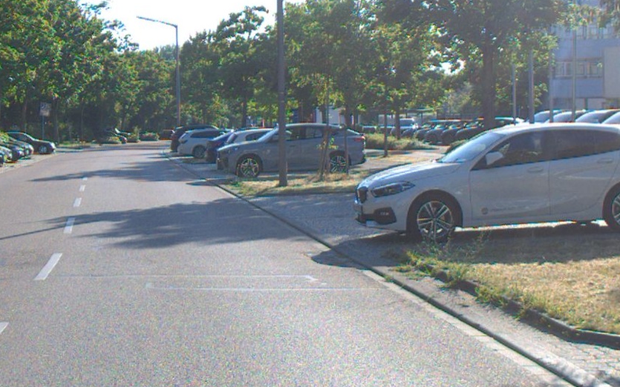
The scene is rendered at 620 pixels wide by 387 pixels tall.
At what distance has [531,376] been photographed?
7988 millimetres

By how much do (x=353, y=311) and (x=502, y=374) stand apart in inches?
111

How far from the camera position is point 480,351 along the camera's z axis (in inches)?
351

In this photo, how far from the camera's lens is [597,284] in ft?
38.4

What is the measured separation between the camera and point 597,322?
31.1 feet

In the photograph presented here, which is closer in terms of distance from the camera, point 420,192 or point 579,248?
point 579,248

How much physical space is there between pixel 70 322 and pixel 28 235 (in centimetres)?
900

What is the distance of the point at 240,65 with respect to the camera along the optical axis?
5233 centimetres

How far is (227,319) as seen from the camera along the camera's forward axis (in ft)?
33.4

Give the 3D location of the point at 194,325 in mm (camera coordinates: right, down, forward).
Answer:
(-949, 1032, 9898)

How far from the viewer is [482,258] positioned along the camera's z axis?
1421 cm

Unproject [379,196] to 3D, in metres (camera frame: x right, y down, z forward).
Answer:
(0.94, 0.03, 16.79)

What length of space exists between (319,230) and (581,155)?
4349 millimetres

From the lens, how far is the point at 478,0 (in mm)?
34566

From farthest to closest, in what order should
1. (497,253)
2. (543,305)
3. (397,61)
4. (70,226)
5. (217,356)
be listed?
(397,61) > (70,226) > (497,253) > (543,305) > (217,356)

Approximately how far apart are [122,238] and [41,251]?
208 cm

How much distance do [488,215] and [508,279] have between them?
15.2ft

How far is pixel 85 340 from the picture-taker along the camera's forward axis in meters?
9.06

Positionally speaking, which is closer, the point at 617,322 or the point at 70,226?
the point at 617,322

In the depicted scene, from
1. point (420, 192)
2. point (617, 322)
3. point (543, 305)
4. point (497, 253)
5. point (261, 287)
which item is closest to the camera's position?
point (617, 322)

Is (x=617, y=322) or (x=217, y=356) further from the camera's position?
(x=617, y=322)

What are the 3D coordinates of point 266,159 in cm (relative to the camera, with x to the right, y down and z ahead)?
(-130, -96, 3621)

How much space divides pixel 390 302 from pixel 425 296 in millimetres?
665
